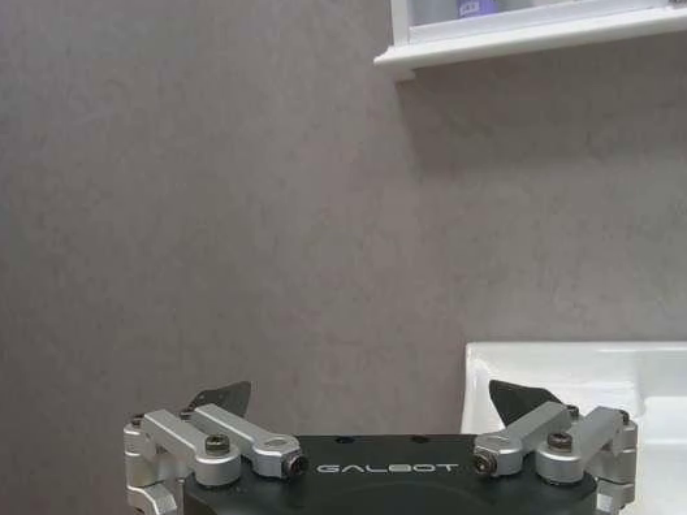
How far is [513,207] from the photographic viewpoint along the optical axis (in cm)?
66.9

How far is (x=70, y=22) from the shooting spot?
2.563ft

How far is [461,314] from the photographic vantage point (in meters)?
0.717

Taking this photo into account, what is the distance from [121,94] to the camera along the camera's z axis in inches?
30.88

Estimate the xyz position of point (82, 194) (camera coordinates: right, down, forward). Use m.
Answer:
(-0.429, -0.103, 0.839)

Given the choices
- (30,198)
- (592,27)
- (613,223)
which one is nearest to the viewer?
(592,27)

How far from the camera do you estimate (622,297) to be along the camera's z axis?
25.90 inches

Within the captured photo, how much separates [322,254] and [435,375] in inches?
9.60

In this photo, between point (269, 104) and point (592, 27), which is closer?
point (592, 27)

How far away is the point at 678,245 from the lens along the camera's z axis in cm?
62.9

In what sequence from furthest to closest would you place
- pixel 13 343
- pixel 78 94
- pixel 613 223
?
pixel 13 343 > pixel 78 94 > pixel 613 223

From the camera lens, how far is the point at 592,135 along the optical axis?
24.74 inches

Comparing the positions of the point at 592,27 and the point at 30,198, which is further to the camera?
the point at 30,198

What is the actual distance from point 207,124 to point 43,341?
0.523 metres

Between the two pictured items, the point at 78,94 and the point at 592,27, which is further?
the point at 78,94

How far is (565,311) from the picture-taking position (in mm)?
680

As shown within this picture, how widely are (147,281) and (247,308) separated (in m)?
0.182

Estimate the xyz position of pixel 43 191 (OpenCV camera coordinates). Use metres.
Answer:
(-0.505, -0.110, 0.859)

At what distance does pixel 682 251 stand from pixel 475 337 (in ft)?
0.915

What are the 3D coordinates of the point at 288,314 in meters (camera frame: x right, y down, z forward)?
(-0.085, 0.088, 0.789)

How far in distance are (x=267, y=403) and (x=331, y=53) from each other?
1.788ft

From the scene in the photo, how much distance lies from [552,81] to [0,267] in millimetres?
950

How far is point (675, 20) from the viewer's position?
489 mm
